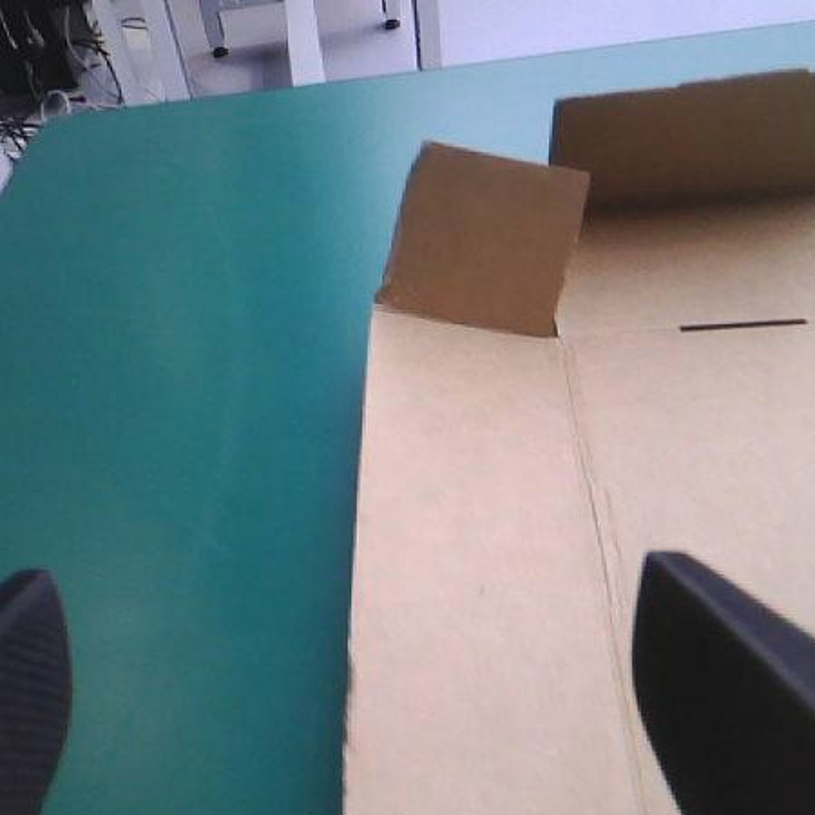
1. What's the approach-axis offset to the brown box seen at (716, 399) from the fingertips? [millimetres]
282 millimetres in the pointing direction.
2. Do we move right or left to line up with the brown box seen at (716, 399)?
Right, judging by the image.
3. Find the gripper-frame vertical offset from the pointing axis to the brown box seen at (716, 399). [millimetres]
It's 78 millimetres down.
